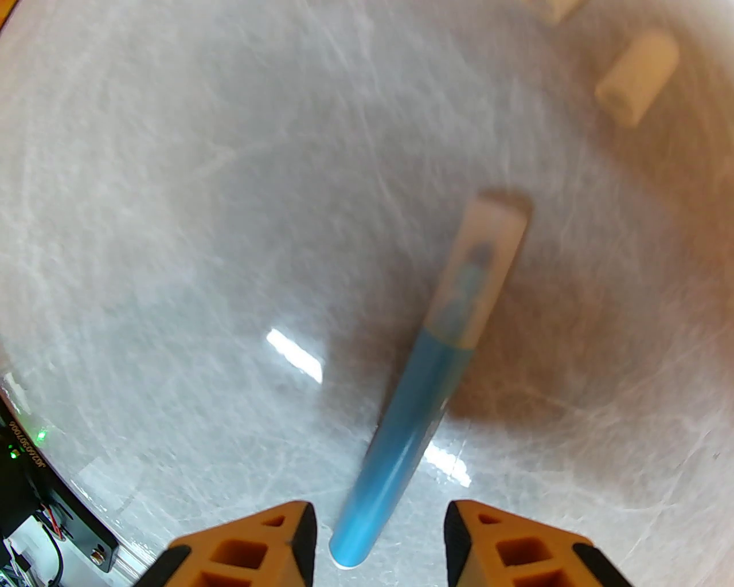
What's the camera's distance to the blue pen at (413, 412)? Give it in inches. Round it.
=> 4 in.
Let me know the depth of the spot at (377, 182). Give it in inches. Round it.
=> The spot at (377, 182) sits about 4 in away.
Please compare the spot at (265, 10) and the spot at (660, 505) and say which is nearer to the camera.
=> The spot at (265, 10) is closest.
